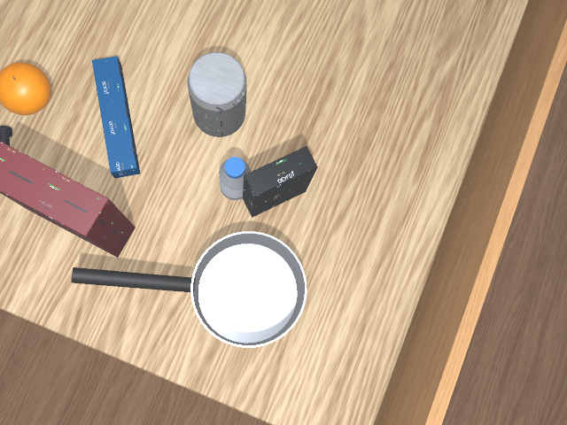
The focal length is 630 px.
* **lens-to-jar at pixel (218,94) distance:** 91.5 cm
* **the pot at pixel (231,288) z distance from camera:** 100.9 cm
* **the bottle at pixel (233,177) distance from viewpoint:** 92.9 cm
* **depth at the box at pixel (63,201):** 79.7 cm
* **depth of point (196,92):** 91.3 cm
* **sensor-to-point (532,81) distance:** 97.1 cm
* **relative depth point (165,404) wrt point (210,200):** 70.0 cm
